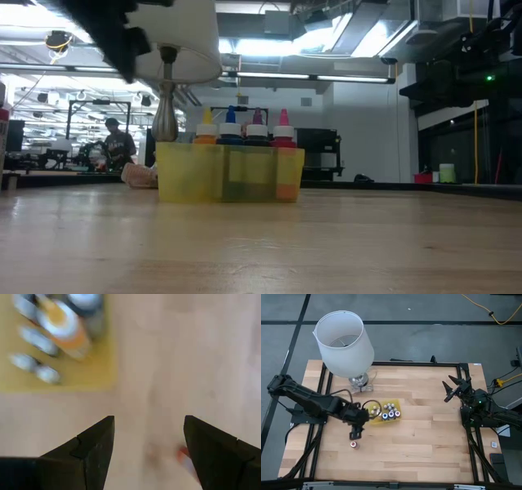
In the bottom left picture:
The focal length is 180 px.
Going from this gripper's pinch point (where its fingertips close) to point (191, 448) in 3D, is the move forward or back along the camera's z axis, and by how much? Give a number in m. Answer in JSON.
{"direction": "back", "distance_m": 0.025}

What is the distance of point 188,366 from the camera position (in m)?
0.256

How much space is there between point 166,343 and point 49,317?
0.530 feet

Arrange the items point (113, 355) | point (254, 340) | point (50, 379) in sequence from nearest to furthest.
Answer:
1. point (50, 379)
2. point (113, 355)
3. point (254, 340)

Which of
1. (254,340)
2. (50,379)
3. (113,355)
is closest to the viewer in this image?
(50,379)

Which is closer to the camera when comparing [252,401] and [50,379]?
[50,379]

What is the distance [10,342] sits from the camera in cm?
23.1

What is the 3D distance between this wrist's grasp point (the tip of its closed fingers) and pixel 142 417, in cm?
13.9

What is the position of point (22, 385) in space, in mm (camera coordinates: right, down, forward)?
(-144, -8, 232)

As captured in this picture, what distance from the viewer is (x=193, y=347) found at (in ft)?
0.845

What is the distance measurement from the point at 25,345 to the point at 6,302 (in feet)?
0.204

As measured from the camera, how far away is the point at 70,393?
0.782 feet

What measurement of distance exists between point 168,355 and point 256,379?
141 millimetres

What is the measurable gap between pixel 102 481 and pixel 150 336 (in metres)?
0.213

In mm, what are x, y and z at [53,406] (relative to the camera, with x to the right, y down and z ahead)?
(-104, 19, 236)

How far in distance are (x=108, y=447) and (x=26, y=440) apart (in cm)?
19.5

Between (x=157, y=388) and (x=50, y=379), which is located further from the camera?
(x=157, y=388)

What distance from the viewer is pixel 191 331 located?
0.258m

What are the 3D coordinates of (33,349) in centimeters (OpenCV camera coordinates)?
(-13.0, -5.7, 23.4)

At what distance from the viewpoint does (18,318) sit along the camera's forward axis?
0.764 feet

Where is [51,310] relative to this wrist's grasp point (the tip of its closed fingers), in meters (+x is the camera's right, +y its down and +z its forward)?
(-0.073, -0.086, 0.032)

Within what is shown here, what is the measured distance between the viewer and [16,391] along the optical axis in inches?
9.10

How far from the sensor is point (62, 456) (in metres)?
0.059

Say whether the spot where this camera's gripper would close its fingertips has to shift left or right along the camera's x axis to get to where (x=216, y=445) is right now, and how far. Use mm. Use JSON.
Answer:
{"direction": "right", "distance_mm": 24}

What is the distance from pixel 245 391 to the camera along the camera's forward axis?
264mm

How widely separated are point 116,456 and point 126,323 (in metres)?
0.186

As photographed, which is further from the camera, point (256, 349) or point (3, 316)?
point (256, 349)
